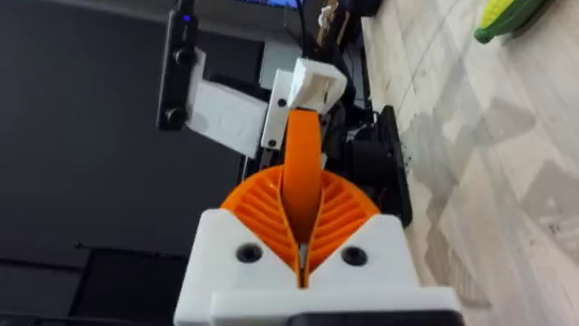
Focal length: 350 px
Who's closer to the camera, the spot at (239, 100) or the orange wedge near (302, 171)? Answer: the orange wedge near (302, 171)
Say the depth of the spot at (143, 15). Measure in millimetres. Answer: 2932 millimetres
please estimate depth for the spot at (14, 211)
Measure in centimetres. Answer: 200.5 centimetres
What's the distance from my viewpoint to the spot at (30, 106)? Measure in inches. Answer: 92.0 inches
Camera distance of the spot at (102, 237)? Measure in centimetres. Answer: 199.6 centimetres
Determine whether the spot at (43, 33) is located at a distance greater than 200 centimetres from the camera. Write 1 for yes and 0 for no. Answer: 1
